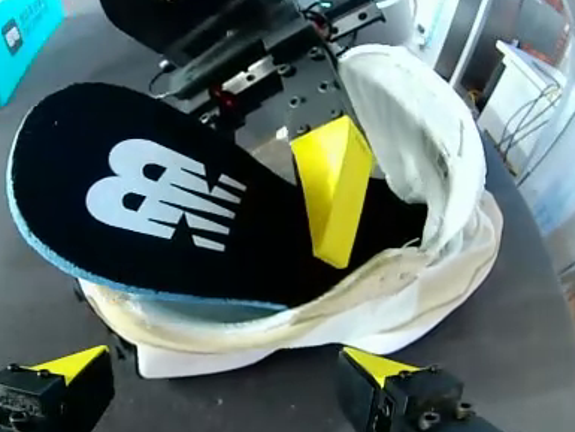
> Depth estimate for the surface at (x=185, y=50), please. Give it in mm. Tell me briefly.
It's about 133 mm away.
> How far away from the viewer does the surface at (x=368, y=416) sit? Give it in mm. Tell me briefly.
Depth: 77 mm.
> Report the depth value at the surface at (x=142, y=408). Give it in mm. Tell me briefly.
That's 152 mm.
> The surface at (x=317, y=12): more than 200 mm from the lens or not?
Nope
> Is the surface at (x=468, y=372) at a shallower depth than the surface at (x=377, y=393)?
Nope
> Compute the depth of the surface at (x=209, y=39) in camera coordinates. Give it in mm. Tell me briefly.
131 mm.
